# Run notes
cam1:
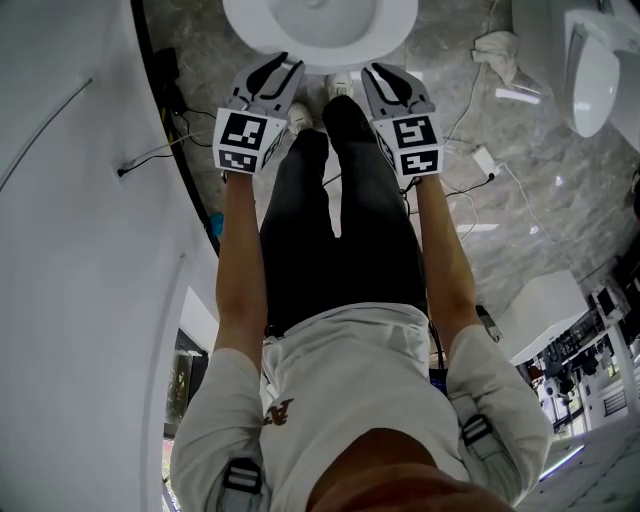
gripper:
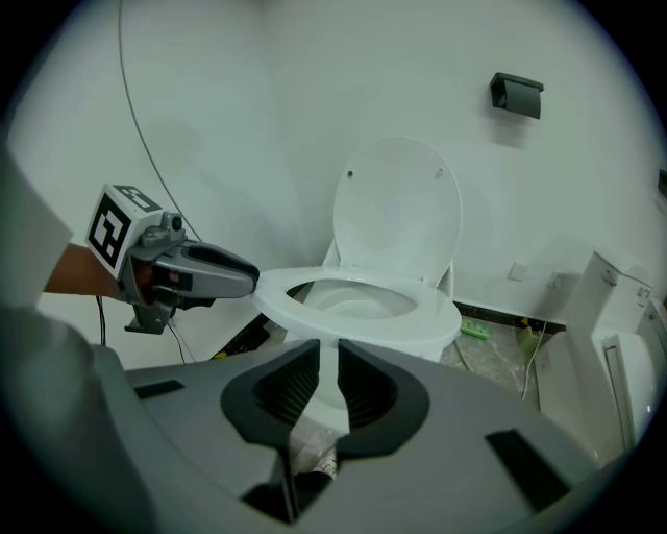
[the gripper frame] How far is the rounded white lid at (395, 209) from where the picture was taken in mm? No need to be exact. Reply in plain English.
About 416 mm.
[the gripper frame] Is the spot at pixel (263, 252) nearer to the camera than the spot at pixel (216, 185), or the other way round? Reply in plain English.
the spot at pixel (216, 185)
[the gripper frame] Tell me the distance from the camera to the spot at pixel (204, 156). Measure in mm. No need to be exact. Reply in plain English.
486 mm.
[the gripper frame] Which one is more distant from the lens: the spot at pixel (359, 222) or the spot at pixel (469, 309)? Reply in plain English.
The spot at pixel (469, 309) is more distant.
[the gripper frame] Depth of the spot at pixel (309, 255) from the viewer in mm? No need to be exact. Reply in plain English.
Estimated at 1194 mm.
